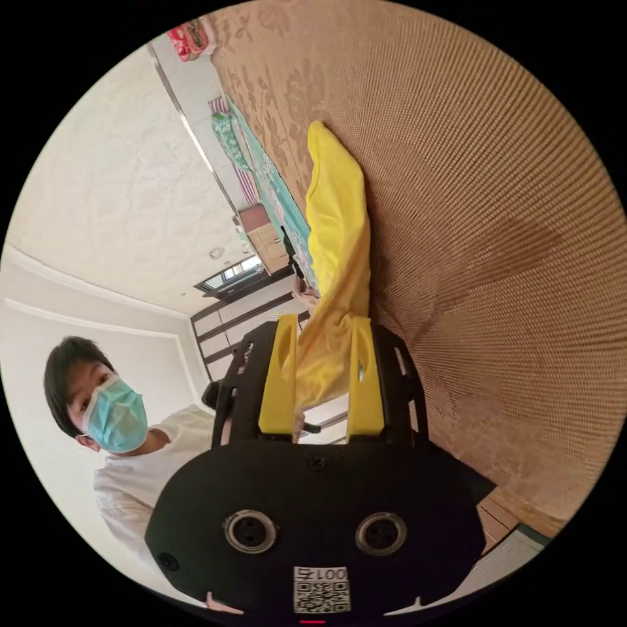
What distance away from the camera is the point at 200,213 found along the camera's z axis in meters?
1.869

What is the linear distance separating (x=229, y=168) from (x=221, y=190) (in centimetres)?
30.9

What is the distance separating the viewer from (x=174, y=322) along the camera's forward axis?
3.683 m

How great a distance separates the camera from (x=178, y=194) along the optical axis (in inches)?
56.71

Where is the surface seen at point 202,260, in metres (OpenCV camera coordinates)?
(-1.967, -1.019, 2.743)

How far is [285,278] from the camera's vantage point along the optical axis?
4484mm

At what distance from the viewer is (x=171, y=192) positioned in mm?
1348

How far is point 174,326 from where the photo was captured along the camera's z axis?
365.6cm

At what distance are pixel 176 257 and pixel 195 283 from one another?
974mm

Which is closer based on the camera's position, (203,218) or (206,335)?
(203,218)

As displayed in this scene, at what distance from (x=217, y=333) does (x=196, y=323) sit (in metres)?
0.677

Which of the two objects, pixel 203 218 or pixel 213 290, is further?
pixel 213 290

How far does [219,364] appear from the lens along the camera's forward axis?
4.215 meters

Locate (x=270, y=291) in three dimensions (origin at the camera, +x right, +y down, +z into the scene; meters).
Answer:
(-1.134, -0.699, 4.429)

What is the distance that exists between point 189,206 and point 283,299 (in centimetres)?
298.5

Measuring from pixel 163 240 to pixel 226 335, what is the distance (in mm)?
2825

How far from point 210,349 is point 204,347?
204mm

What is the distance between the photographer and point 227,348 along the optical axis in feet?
13.974

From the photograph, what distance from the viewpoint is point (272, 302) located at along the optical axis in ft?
14.462

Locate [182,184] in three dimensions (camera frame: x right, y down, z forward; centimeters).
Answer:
(-145.7, -146.8, 135.1)
